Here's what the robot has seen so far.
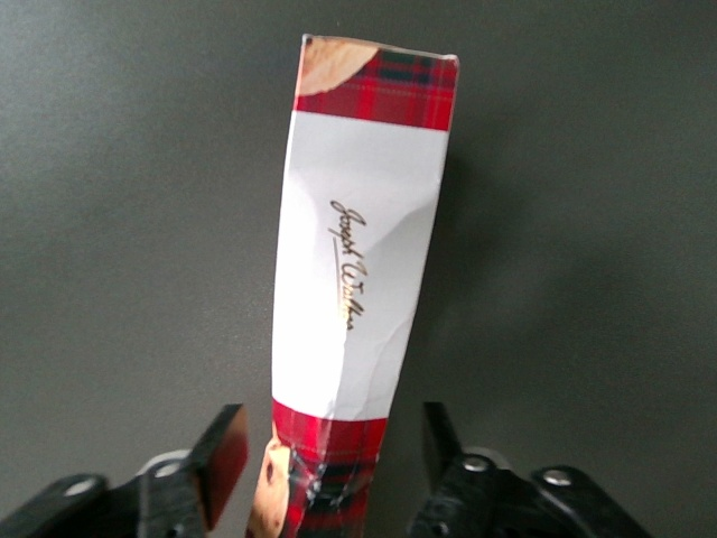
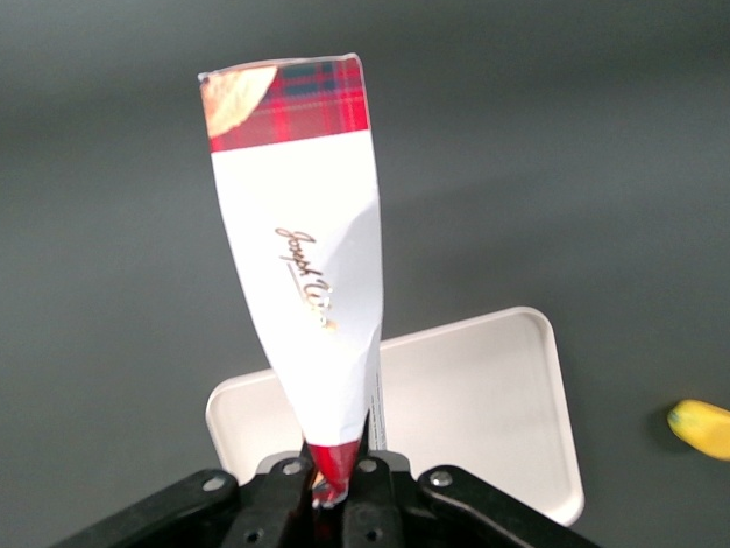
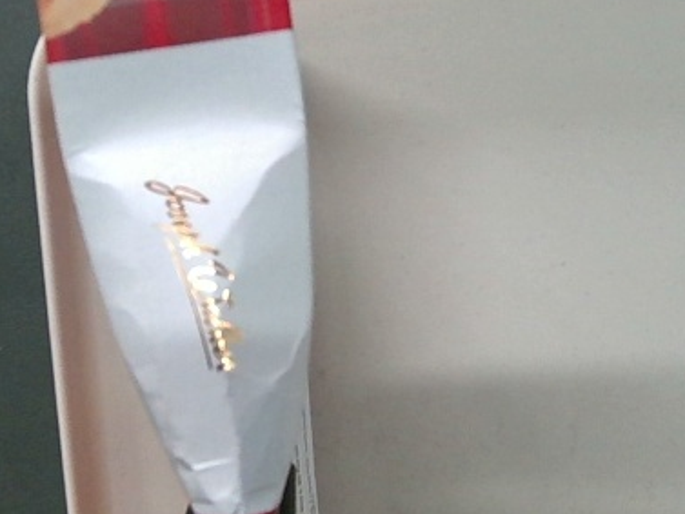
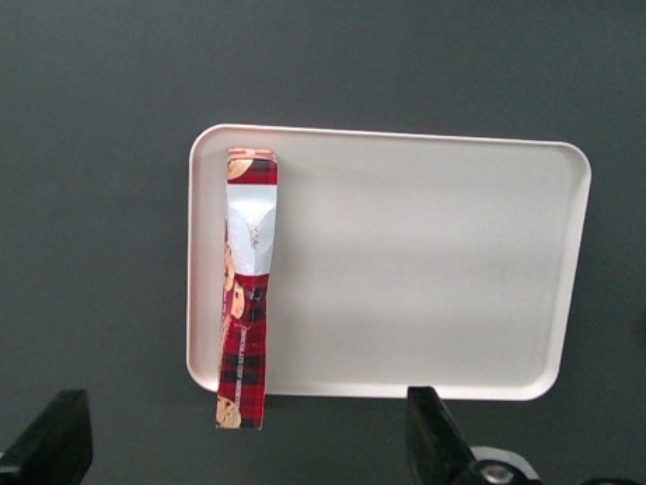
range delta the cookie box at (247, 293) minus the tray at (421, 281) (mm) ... -97
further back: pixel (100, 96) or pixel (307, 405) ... pixel (307, 405)
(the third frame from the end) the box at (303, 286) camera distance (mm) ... 106
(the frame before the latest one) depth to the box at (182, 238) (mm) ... 105
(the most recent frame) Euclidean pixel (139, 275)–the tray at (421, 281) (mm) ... 262
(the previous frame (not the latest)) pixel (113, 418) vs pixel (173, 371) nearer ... pixel (173, 371)
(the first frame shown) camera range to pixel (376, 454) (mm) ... 117
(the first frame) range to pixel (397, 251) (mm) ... 112
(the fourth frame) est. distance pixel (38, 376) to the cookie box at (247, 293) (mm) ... 237
